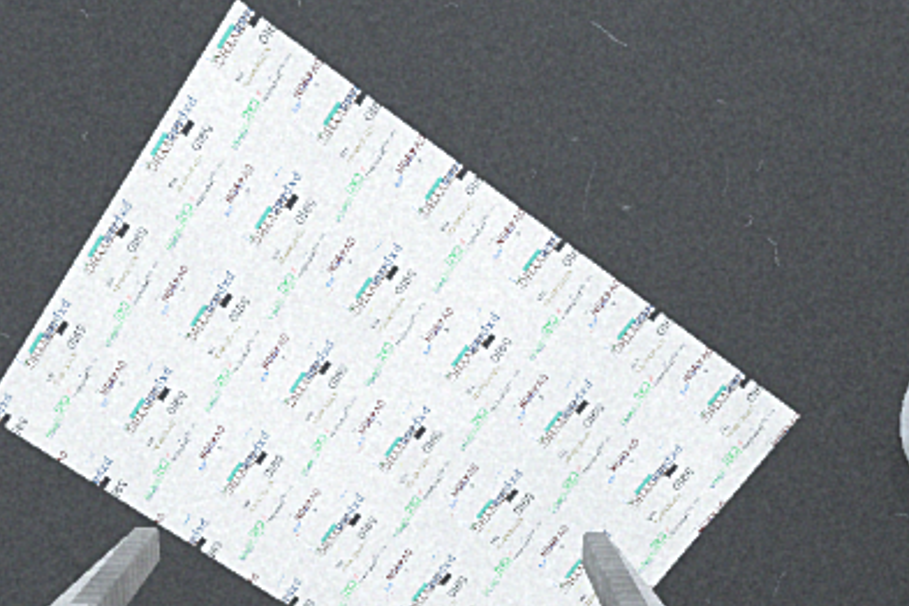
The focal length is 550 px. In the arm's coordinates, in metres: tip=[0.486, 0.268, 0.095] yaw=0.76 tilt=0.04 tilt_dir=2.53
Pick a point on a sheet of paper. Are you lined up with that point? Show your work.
Sheet of paper: at (378, 385)
Going straight down, the gripper lands at: (392, 408)
Gap right in the picture ≈ -0.007 m
Gap up in the picture ≈ 0.010 m
Picture right, in the arm's axes = (cos(yaw), sin(yaw)) = (cos(0.76), sin(0.76)) = (0.725, 0.689)
Picture up, in the arm's axes = (-sin(yaw), cos(yaw)) = (-0.689, 0.725)
Move = gap right × picture right + gap up × picture up = -0.007 × (0.725, 0.689) + 0.010 × (-0.689, 0.725) = (-0.012, 0.002) m
New position = tip + move = (0.486, 0.268) + (-0.012, 0.002) = (0.474, 0.270) m
Distance to move = √((-0.012)² + 0.002²) = 0.012 m
Lined up (within 0.02 m)? 0.012 < 0.02, so yes
